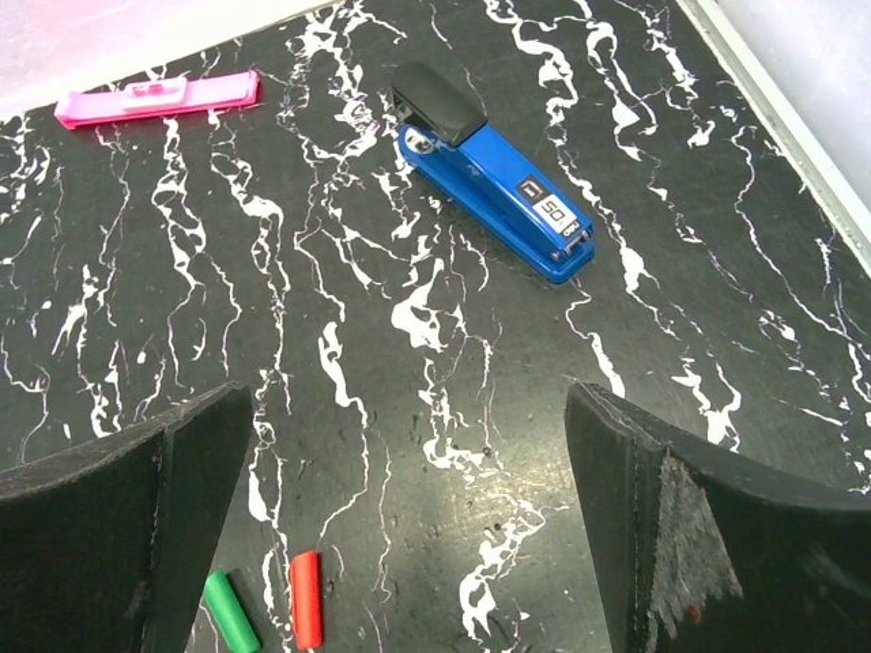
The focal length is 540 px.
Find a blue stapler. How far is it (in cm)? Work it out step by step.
Position in the image: (494, 170)
Edges: (392, 84), (579, 269)
Span in pixels = √((579 − 392)² + (269 − 84)²) = 263 px
Real span ≈ 14.8 cm
Depth = focal length × real span / span in pixels = 540 × 14.8 / 263 = 30.4 cm
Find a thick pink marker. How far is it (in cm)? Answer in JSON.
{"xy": [157, 98], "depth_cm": 39.8}
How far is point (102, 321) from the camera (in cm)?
34.4
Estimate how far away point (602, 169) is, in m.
0.327
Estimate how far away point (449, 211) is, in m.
0.333
